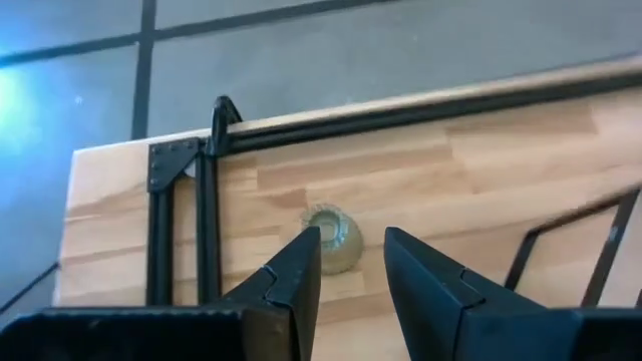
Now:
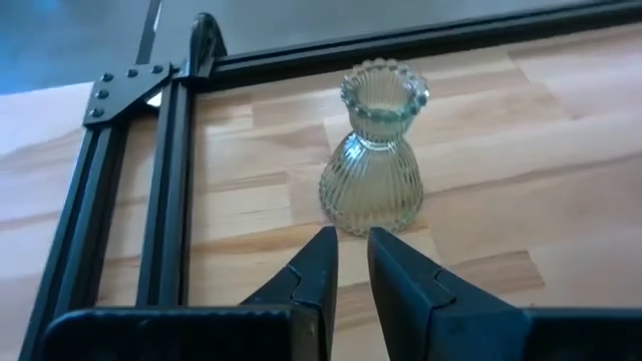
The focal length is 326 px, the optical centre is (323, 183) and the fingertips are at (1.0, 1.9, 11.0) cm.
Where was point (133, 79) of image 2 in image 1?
[175, 153]
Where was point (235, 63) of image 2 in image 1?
[245, 139]
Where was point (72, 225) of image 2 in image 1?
[154, 263]
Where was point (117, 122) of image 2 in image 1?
[168, 189]
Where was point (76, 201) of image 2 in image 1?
[153, 247]
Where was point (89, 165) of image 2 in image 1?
[155, 221]
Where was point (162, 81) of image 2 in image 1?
[194, 155]
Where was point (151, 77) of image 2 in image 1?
[187, 152]
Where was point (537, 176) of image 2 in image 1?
[443, 237]
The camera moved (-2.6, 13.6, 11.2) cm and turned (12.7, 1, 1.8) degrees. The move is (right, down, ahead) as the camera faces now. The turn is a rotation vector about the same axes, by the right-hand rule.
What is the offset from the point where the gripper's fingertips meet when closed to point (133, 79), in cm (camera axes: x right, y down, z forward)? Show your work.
In image 1: (175, 153)
Lens distortion: small
With the camera's turn undone = (175, 153) rotated by (-12.7, -1, -1.8) degrees = (167, 230)
Shift in y = 230 - 79 = 151 px
Pixels from centre = 230 - 183 = 47 px
Depth = (focal length * move down - pixels from centre * move ahead) / shift = (326 * 13.6 - 47 * 11.2) / 151 = (4433.6 - 526.4) / 151 = 3907.2 / 151 = 25.9 cm
Right of the camera ≈ -15.3 cm
Down from the camera ≈ -8.3 cm
From the fingertips = (right, down, depth) - fingertips = (-15.3, -8.3, 25.9) - (1.0, 1.9, 11.0) = (-16.3, -10.2, 14.9) cm
Would closing now pinch that exact spot? no
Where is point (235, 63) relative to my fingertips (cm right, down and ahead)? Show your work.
In image 1: (245, 139)
Lens distortion: small
With the camera's turn undone = (245, 139) rotated by (-12.7, -1, -1.8) degrees = (239, 214)
Shift in y = 214 - 63 = 151 px
Pixels from centre = 214 - 183 = 31 px
Depth = (focal length * move down - pixels from centre * move ahead) / shift = (326 * 13.6 - 31 * 11.2) / 151 = (4433.6 - 347.2) / 151 = 4086.4 / 151 = 27.1 cm
Right of the camera = (x - centre x) * depth / focal length = (235 - 323) * 27.1 / 326 = -7.3 cm
Down from the camera = (y - centre y) * depth / focal length = (63 - 183) * 27.1 / 326 = -10.0 cm
From the fingertips = (right, down, depth) - fingertips = (-7.3, -10.0, 27.1) - (1.0, 1.9, 11.0) = (-8.3, -11.9, 16.1) cm
Would closing now pinch that exact spot? no
